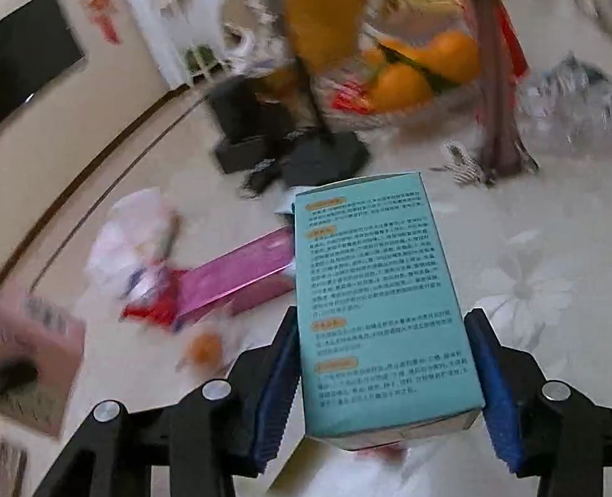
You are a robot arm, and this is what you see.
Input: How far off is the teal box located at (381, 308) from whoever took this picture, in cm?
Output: 10.4 centimeters.
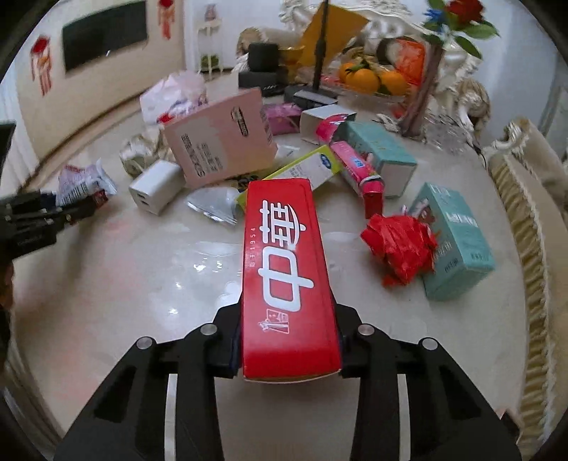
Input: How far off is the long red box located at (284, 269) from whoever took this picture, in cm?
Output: 9.0 centimeters.
